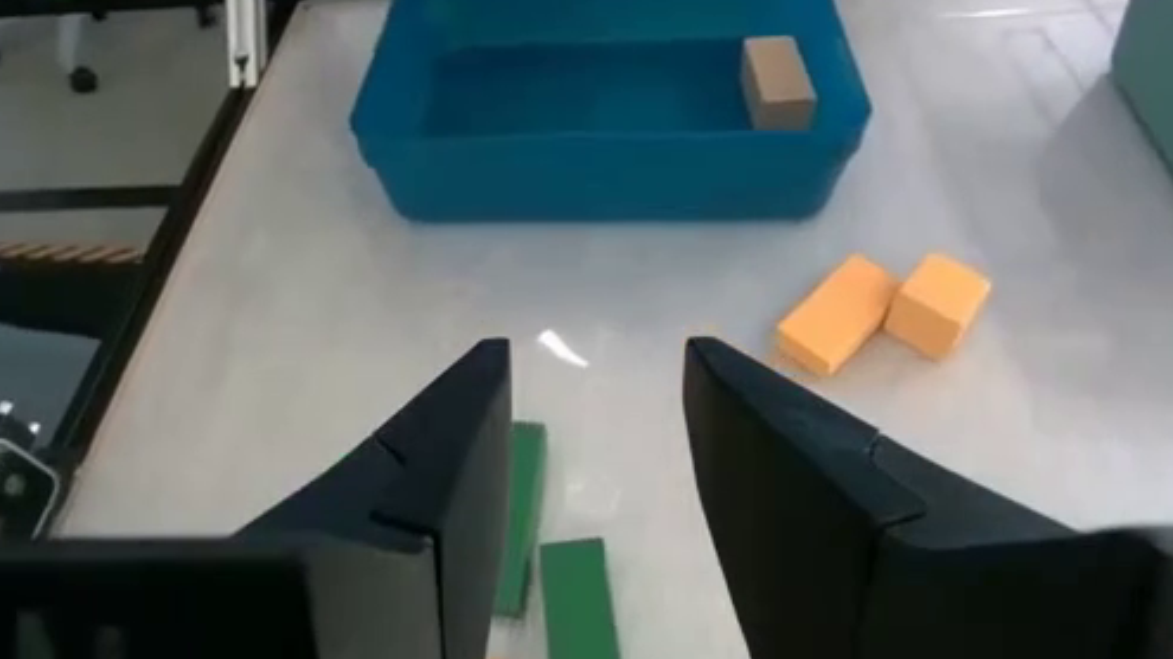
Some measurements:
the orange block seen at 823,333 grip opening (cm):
3.1
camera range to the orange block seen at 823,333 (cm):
34.0
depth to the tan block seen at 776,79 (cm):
43.3
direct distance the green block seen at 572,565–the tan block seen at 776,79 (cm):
28.5
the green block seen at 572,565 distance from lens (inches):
11.2
